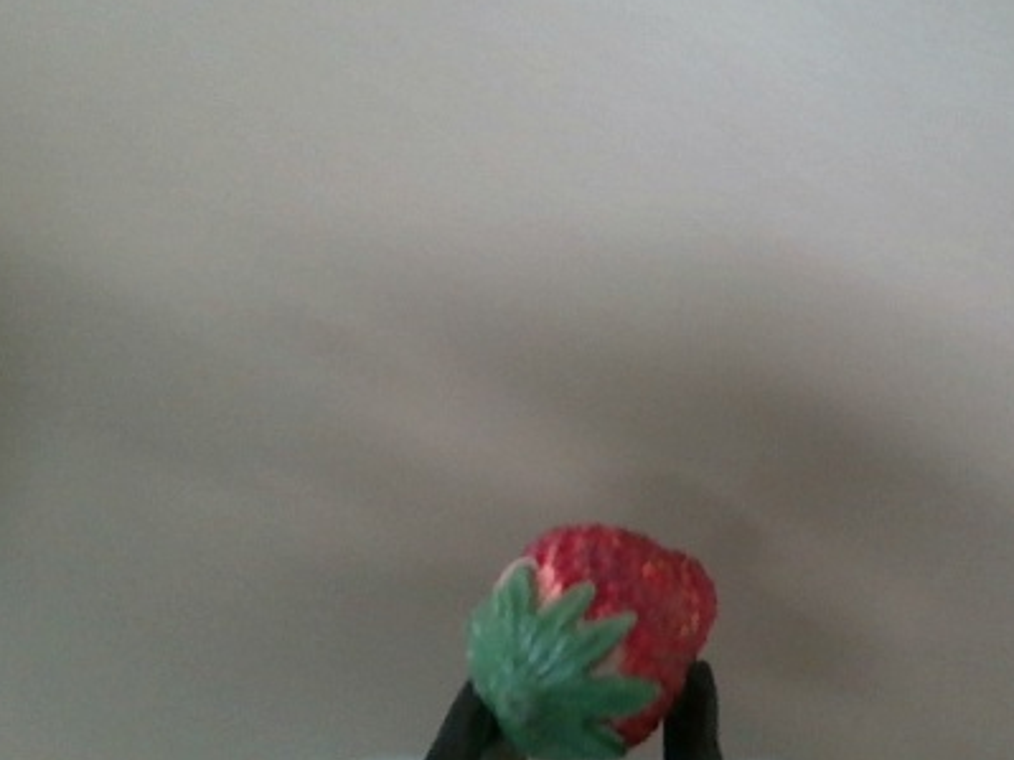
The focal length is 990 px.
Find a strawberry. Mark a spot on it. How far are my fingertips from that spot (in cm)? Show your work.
Where the fingertips would meet: at (586, 719), depth: about 16.4 cm
Strawberry: at (585, 639), depth: about 13.7 cm
Ahead = object depth - fingertip depth = 13.7 - 16.4 = -2.7 cm
Right of the fingertips: about 0.2 cm
Down from the fingertips: about -2.2 cm
Distance = sqrt(ahead^2 + right^2 + down^2) = sqrt((-2.7)^2 + 0.2^2 + (-2.2)^2) = 3.5 cm
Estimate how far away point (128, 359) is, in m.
0.243
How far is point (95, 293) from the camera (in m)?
0.241
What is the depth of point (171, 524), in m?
0.250
